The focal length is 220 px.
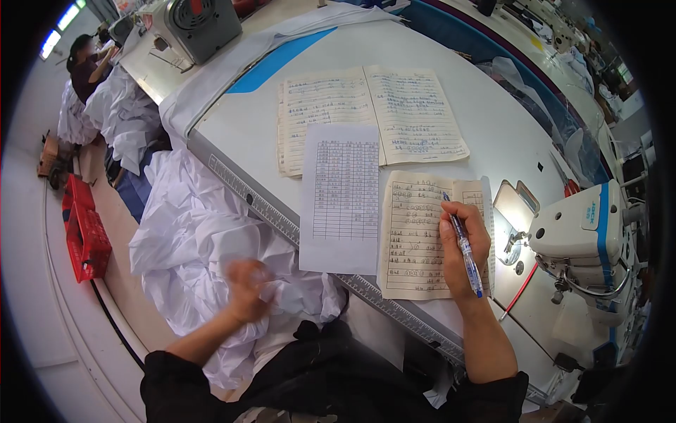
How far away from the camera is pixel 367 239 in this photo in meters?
0.278

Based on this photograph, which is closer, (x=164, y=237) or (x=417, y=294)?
(x=417, y=294)

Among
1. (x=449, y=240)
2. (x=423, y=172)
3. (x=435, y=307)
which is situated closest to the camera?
(x=449, y=240)

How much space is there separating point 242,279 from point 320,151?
23.5 centimetres

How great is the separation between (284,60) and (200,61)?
0.783ft

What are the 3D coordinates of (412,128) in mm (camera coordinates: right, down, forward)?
(123, -134, 290)

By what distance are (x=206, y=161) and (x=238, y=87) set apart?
6.10 inches

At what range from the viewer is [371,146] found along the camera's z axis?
288mm

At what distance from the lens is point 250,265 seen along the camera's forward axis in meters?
0.335

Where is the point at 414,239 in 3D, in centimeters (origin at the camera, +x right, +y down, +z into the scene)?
(11.1, 2.9, 27.0)

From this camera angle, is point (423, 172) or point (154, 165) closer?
point (423, 172)

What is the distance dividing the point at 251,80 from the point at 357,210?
312 millimetres

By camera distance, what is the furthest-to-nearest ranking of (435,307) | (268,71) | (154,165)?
(154,165) → (268,71) → (435,307)

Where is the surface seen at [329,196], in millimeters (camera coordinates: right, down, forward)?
(-1, -28, 288)

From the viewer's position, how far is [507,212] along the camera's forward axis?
265 mm

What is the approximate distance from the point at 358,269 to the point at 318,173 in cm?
13.8

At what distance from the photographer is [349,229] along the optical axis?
0.280 meters

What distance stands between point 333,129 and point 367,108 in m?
0.065

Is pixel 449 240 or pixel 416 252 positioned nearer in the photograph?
pixel 449 240

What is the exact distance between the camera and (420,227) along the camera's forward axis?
10.58 inches

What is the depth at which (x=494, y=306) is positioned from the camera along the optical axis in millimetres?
243

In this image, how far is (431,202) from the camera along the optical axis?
27.2cm

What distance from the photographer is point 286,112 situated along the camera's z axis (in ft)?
1.009
